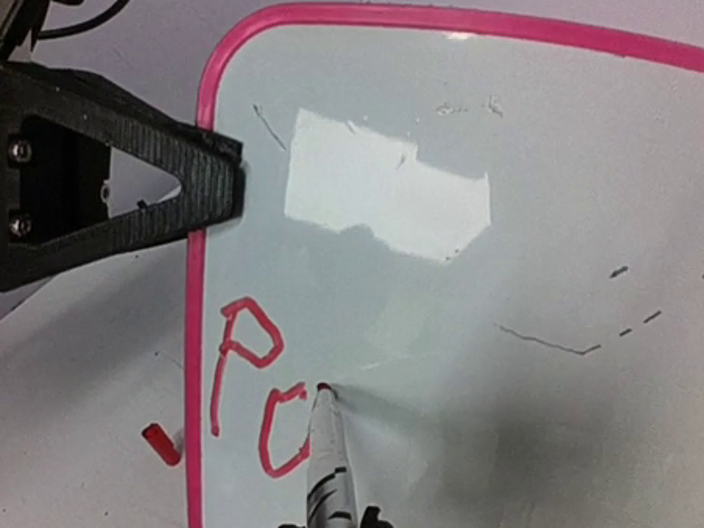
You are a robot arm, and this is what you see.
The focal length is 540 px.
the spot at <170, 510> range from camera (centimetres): 31.1
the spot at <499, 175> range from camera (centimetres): 12.0
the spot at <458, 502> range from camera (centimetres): 13.8
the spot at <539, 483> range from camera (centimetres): 13.0
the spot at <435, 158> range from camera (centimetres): 12.4
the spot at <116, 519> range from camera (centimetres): 30.7
